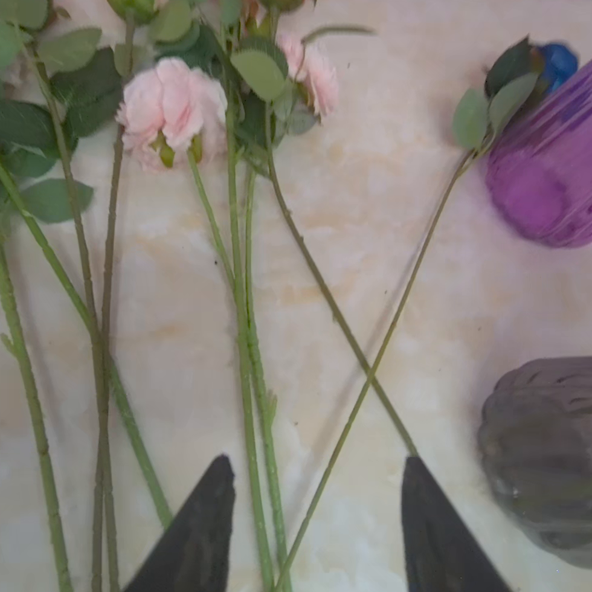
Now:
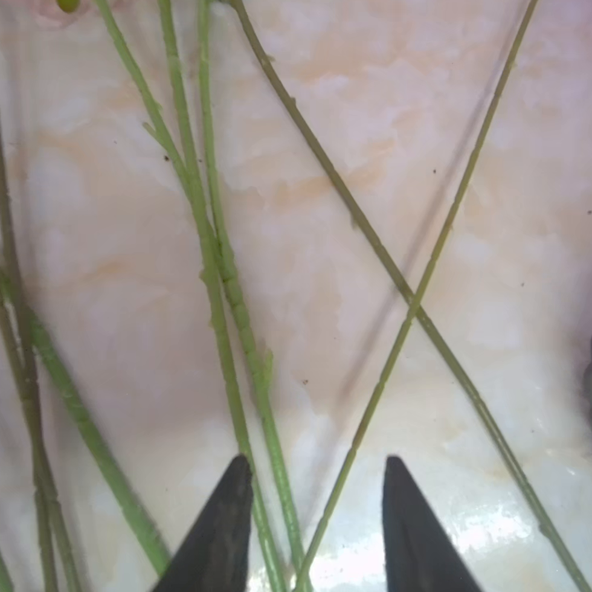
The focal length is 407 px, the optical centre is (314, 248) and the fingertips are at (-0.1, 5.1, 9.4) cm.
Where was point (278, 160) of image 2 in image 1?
[288, 273]
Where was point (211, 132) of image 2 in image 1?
[249, 249]
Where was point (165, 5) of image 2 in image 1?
[232, 172]
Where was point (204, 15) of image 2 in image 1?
[252, 180]
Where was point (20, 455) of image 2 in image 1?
[81, 459]
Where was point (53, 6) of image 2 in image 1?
[157, 162]
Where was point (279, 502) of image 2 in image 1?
[272, 512]
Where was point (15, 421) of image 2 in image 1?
[82, 433]
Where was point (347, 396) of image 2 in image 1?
[324, 437]
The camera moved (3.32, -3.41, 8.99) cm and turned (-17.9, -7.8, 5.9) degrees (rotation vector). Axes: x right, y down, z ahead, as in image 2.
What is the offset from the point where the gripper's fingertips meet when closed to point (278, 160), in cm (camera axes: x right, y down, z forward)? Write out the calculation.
Match in image 1: (288, 273)
Lens distortion: small
With the camera's turn undone = (288, 273) rotated by (17.9, 7.8, -5.9) degrees = (340, 143)
Disparity in x = 340 − 278 = 62 px
Pixels from centre = 340 − 314 = 26 px
Depth = (focal length × move right − pixels from centre × move ahead) / disparity = (407 × 3.32 − 26 × 8.99) / 62 = (1351.24 − 233.74) / 62 = 1117.5 / 62 = 18.0 cm
Right of the camera ≈ -1.6 cm
Down from the camera ≈ -3.7 cm
From the fingertips = (right, down, depth) − fingertips = (-1.6, -3.7, 18.0) − (-0.1, 5.1, 9.4) = (-1.5, -8.8, 8.6) cm
If I closed now, would that point be between the fingertips? no
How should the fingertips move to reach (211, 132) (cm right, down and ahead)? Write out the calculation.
Match in image 1: (249, 249)
Lens distortion: small
With the camera's turn undone = (249, 249) rotated by (17.9, 7.8, -5.9) degrees = (297, 123)
Disparity in x = 297 − 211 = 86 px
Pixels from centre = 297 − 314 = -17 px
Depth = (focal length × move right − pixels from centre × move ahead) / disparity = (407 × 3.32 − (-17) × 8.99) / 86 = (1351.24 − (-152.83)) / 86 = 1504.07 / 86 = 17.5 cm
Right of the camera ≈ -4.4 cm
Down from the camera ≈ -4.6 cm
From the fingertips = (right, down, depth) − fingertips = (-4.4, -4.6, 17.5) − (-0.1, 5.1, 9.4) = (-4.3, -9.7, 8.1) cm
If I closed now, would that point be between the fingertips? no
